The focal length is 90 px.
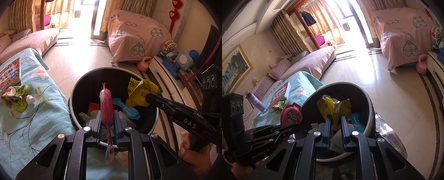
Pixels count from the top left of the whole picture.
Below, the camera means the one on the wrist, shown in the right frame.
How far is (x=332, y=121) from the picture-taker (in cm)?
11.3

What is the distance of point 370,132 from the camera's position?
0.403 ft

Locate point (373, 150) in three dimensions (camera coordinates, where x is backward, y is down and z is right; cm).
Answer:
(-6.1, 5.2, 3.6)

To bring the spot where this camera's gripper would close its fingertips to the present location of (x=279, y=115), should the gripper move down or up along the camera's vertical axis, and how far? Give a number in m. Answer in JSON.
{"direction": "down", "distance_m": 0.058}

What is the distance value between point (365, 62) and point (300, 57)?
1756 mm

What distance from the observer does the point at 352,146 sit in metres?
0.066

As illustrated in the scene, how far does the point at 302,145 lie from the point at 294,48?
2.915 m

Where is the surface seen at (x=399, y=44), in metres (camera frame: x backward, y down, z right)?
(-0.569, -0.525, 0.661)

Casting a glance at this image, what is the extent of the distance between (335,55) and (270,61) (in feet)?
6.855

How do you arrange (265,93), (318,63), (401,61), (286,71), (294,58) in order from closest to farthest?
1. (401,61)
2. (318,63)
3. (265,93)
4. (286,71)
5. (294,58)

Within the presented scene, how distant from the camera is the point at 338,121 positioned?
4.50 inches

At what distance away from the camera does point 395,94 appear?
65.2cm

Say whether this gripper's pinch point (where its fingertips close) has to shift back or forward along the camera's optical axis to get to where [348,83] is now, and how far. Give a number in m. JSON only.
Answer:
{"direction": "forward", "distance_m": 0.087}

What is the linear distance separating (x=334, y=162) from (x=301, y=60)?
213.5cm

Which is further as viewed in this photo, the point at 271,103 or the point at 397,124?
the point at 397,124

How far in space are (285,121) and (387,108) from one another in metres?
0.719

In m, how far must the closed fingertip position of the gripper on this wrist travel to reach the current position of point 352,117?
0.135

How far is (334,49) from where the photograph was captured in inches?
69.32

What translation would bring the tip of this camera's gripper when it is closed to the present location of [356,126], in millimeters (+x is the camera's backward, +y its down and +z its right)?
(-73, 44, 53)

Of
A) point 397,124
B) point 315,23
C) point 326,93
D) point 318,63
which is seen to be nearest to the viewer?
point 326,93

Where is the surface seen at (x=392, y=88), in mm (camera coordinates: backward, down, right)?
(-719, -67, 577)

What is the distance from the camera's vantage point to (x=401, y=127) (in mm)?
448

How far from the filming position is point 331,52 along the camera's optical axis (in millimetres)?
1692

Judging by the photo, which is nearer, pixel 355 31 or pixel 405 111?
pixel 405 111

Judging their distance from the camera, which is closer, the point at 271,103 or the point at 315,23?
the point at 271,103

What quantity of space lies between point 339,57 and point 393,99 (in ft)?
5.500

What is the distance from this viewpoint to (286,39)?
1.954 metres
